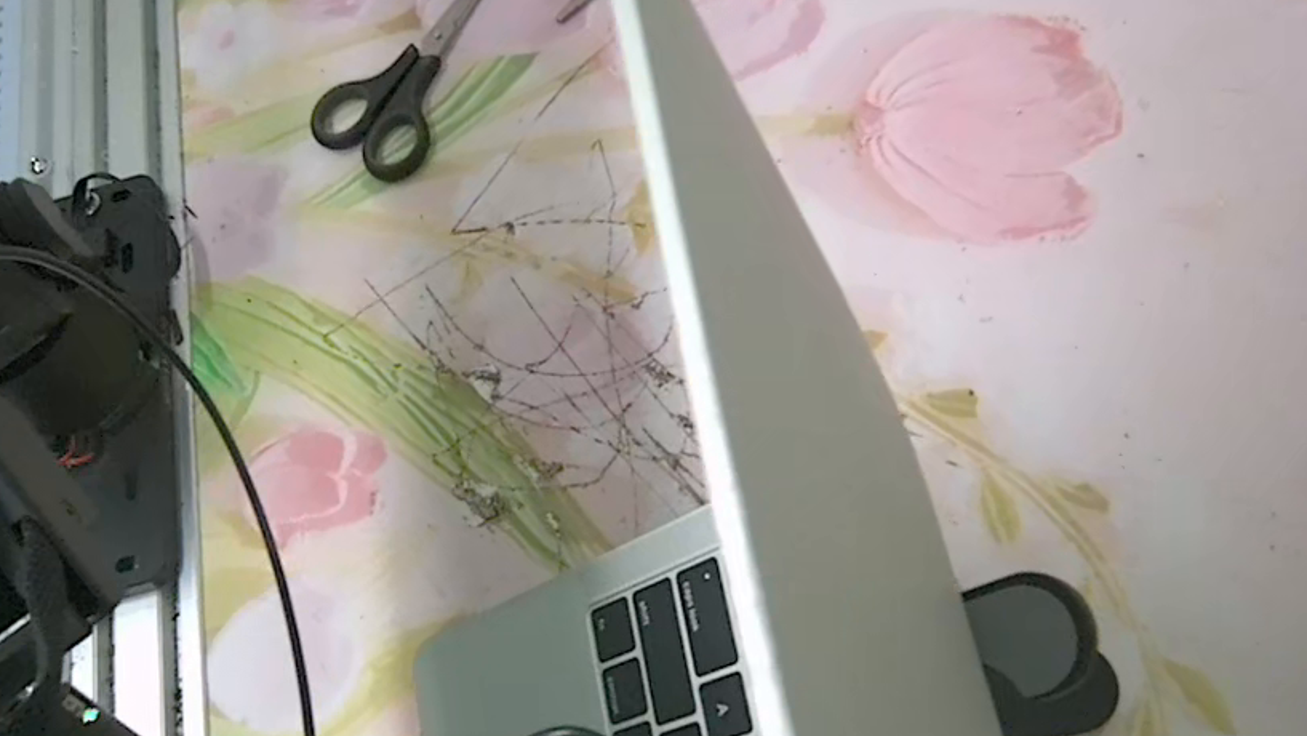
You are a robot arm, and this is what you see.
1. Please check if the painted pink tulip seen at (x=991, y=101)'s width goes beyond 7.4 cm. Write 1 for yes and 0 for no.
1
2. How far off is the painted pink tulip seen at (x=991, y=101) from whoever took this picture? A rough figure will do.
47 cm
